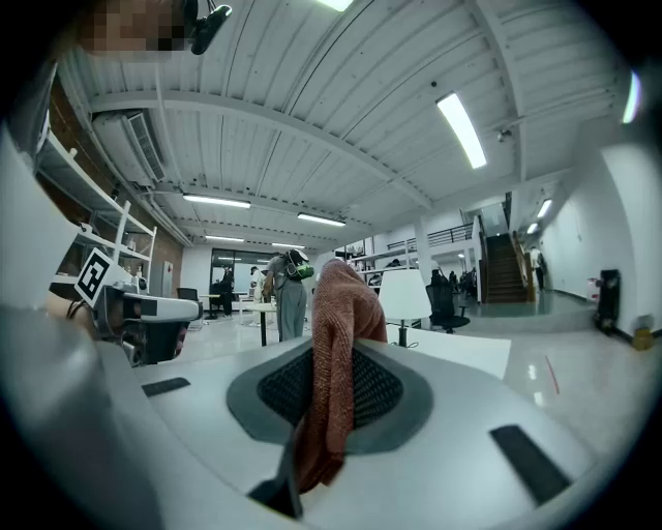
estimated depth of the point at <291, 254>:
186 cm
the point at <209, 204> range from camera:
306 cm
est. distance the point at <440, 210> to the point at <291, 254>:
336 cm
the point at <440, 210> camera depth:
307 cm
